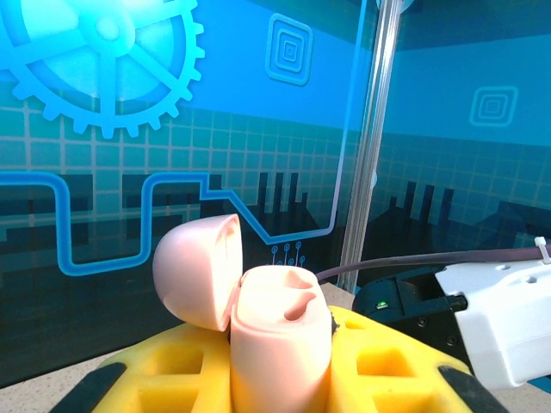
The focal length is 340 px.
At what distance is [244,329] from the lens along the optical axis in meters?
0.061

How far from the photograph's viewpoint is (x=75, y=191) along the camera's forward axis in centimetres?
46.5

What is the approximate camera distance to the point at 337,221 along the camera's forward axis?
869mm

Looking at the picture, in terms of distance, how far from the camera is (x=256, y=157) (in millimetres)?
658

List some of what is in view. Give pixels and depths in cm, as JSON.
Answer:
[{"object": "open pink charging case", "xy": [280, 331], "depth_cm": 5.9}]

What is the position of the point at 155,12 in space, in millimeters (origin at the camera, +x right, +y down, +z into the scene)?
(-174, -281, 482)

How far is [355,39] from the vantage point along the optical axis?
76.1 cm

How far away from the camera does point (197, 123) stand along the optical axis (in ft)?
1.844

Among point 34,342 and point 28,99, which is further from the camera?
point 34,342

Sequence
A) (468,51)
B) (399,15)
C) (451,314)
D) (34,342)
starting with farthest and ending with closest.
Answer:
(399,15) > (468,51) > (34,342) > (451,314)

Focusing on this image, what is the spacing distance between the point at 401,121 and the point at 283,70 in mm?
323

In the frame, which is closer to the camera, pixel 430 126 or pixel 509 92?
pixel 509 92

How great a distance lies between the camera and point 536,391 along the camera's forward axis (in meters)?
0.557

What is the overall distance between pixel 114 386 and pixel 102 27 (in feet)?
1.690

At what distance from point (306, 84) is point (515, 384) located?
0.632 metres

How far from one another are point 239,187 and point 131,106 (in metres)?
0.240

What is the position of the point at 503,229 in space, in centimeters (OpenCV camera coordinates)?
(44.5, 4.6, 64.9)

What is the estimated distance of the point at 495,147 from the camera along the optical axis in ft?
2.137
